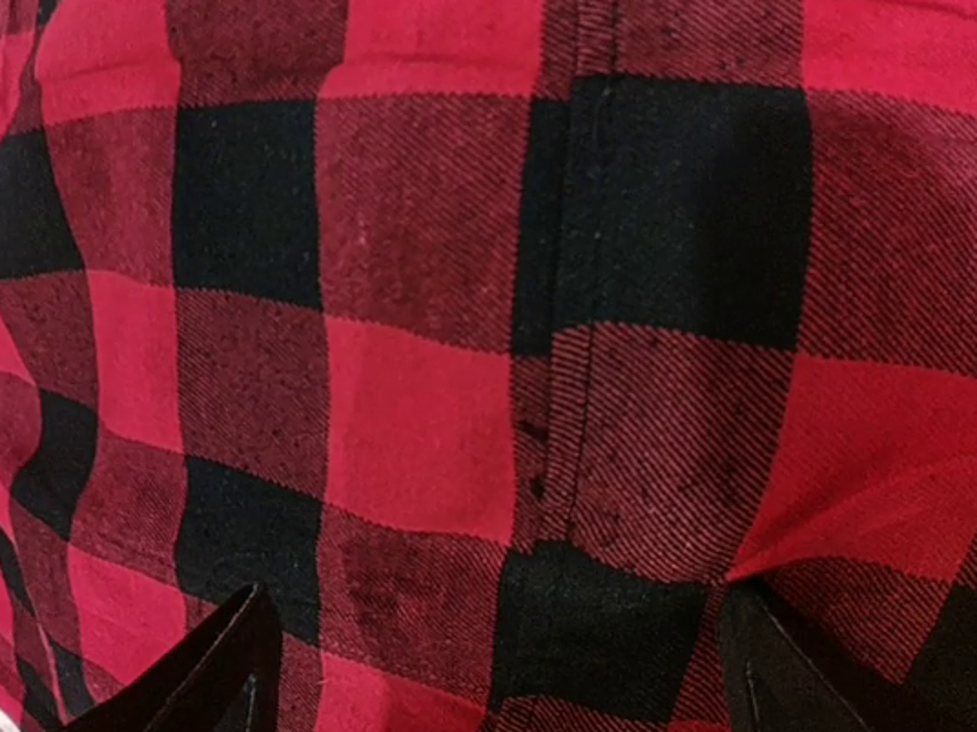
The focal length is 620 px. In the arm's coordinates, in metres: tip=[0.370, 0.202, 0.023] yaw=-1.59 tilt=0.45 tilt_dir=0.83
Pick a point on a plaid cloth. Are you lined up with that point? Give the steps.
Plaid cloth: at (496, 263)
Going straight down, the gripper lands at: (513, 601)
Gap right in the picture ≈ -0.003 m
Gap up in the picture ≈ 0.058 m
Picture right, in the arm's axes = (cos(yaw), sin(yaw)) = (cos(-1.59), sin(-1.59)) = (-0.019, -1.000)
Picture up, in the arm's axes = (-sin(yaw), cos(yaw)) = (1.000, -0.019)
Move = gap right × picture right + gap up × picture up = -0.003 × (-0.019, -1.000) + 0.058 × (1.000, -0.019) = (0.058, 0.002) m
New position = tip + move = (0.370, 0.202) + (0.058, 0.002) = (0.428, 0.204) m
Length of the move = √(0.058² + 0.002²) = 0.058 m
Lined up (within 0.02 m)? 0.058 ≥ 0.02, so no
